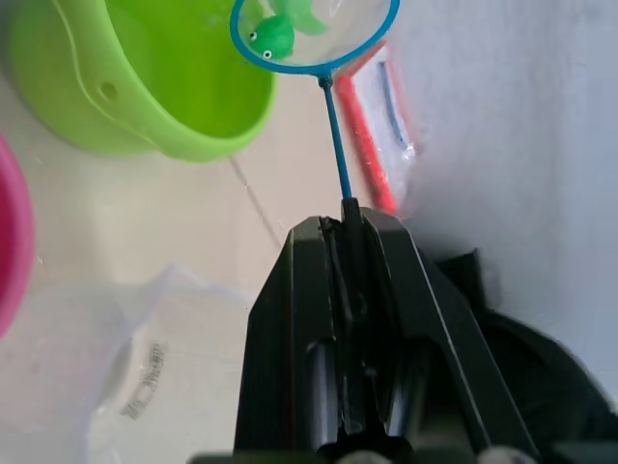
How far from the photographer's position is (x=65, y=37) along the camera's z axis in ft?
0.46

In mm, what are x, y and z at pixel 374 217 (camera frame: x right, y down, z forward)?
(14, -3, 83)

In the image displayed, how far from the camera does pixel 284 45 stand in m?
0.16

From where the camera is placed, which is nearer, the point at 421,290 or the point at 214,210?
the point at 421,290

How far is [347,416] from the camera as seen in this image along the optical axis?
67 mm

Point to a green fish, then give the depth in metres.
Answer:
[274,35], 0.161 metres

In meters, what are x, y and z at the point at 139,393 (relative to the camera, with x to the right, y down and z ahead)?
(-0.104, 0.101, 0.230)

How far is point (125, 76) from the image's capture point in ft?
0.46

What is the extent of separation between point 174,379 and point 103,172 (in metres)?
0.14

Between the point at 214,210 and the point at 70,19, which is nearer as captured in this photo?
the point at 70,19

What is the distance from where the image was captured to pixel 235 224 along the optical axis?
31.8cm

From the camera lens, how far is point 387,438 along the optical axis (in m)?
0.07

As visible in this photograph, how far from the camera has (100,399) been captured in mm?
210

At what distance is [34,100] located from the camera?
186 millimetres

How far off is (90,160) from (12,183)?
7.2 centimetres

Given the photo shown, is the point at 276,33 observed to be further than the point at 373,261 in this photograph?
Yes

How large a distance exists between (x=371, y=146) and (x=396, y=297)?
0.48 metres

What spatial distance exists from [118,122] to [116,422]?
17.0 centimetres

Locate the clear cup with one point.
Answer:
(107, 358)
